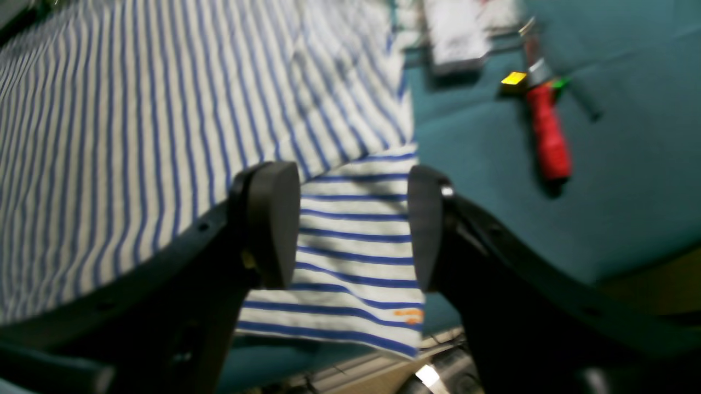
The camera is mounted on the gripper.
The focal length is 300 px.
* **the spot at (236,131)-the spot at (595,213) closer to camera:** The spot at (595,213).
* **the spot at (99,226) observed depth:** 29.5 cm.
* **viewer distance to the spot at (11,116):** 37.6 cm.
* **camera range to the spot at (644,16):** 27.8 cm.
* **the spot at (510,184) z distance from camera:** 24.9 cm.
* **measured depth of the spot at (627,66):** 26.6 cm.
